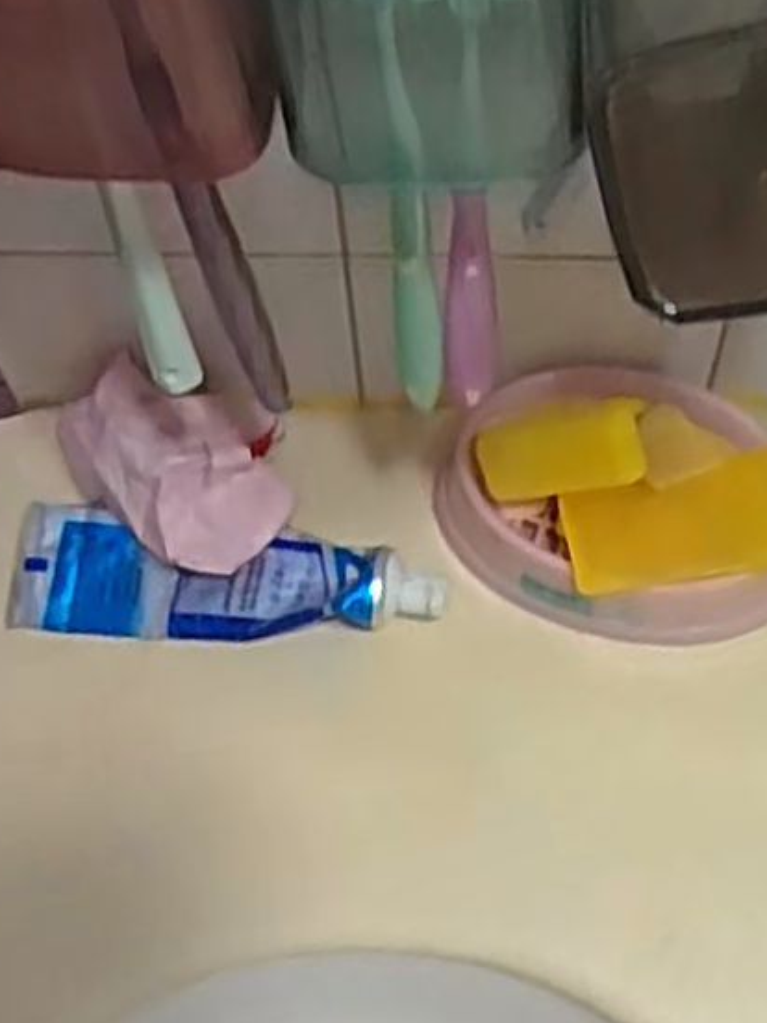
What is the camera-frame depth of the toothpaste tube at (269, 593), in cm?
52.4
